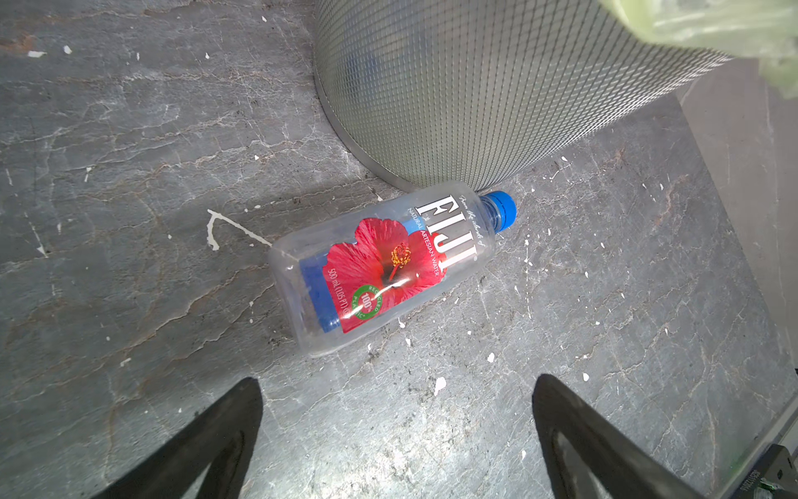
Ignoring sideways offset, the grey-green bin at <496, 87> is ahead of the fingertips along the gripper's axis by 8.8 cm.
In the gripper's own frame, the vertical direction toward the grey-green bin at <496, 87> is up.
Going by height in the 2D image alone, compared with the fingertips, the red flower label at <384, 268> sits higher.
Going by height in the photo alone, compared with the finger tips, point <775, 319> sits higher.
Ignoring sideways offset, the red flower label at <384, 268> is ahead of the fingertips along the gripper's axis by 5.9 cm.
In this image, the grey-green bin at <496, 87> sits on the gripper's right.
